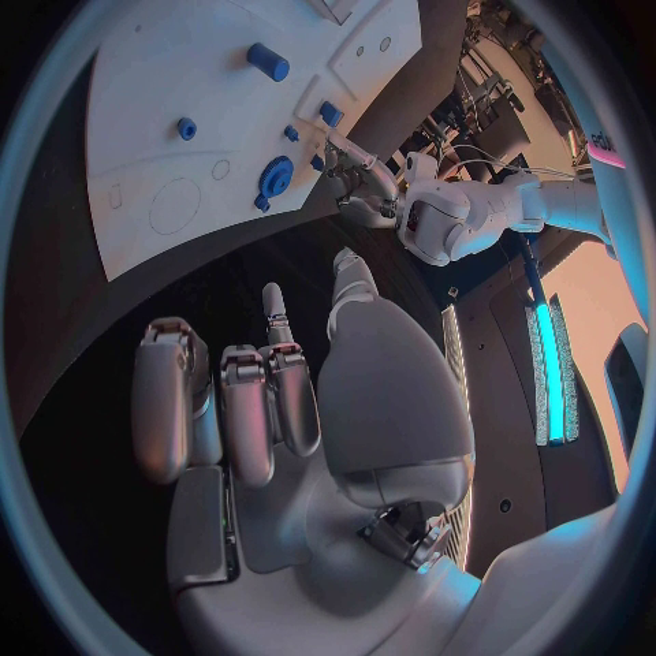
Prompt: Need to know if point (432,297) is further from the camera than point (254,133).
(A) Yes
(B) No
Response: A

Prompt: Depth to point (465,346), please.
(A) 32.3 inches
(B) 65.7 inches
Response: B

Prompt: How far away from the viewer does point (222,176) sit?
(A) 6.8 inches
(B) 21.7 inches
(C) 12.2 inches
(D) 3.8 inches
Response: A

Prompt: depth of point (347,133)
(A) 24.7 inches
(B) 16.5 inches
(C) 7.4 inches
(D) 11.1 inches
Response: D

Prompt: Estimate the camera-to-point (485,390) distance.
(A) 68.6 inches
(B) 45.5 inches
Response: B

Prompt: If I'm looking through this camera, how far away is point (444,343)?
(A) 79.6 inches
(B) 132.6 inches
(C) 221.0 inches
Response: A

